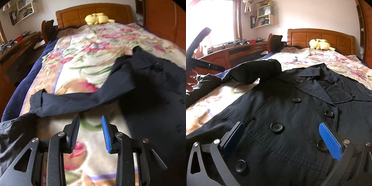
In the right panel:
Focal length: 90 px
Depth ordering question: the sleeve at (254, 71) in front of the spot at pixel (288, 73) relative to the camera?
Yes.

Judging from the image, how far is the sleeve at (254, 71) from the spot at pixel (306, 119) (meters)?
About 0.272m.

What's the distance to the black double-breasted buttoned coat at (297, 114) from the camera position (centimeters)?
About 21.1cm.

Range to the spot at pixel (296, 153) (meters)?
About 0.125m.

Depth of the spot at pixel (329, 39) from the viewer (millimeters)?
About 1320mm.

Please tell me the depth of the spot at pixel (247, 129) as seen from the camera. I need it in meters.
About 0.177m.

